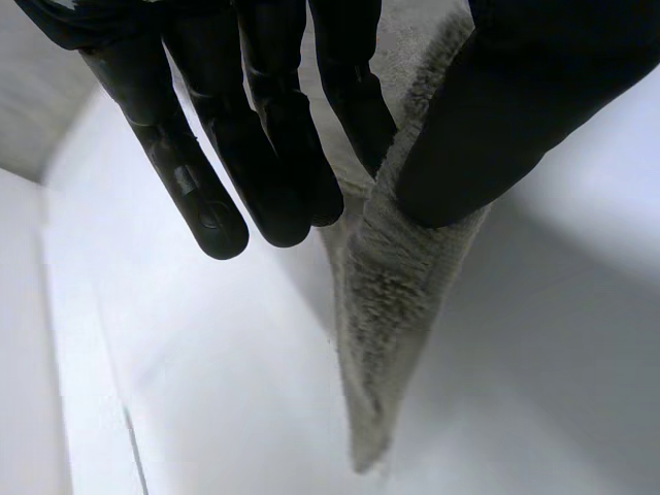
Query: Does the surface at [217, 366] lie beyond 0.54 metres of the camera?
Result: No
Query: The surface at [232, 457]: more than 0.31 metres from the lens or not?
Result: No
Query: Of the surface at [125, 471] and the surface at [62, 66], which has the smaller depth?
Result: The surface at [125, 471]
